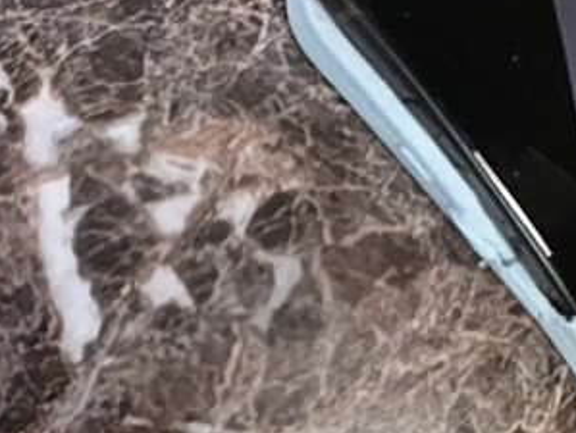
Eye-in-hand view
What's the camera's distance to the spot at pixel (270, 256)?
9.8cm

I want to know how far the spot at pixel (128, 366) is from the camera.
9.2cm

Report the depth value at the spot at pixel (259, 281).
9.7cm

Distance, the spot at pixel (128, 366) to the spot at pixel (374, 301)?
3.9cm

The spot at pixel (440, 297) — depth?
10.5cm

